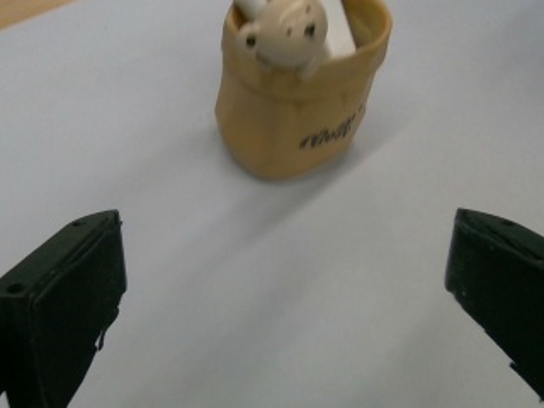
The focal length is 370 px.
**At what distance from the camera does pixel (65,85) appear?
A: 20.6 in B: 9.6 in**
B

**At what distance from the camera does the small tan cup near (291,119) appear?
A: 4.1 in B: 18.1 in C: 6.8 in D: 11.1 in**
C

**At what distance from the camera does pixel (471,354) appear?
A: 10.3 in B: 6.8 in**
B

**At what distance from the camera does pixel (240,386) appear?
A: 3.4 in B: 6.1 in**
B

